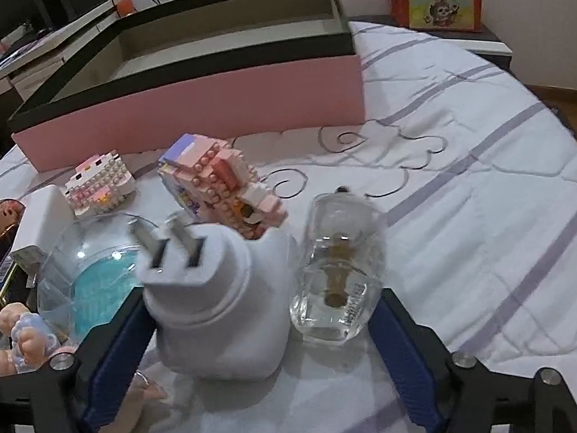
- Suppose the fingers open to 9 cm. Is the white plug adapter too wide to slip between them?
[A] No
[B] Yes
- [A] No
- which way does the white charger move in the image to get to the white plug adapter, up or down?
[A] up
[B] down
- [B] down
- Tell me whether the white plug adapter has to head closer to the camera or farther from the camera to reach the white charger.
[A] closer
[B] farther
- [B] farther
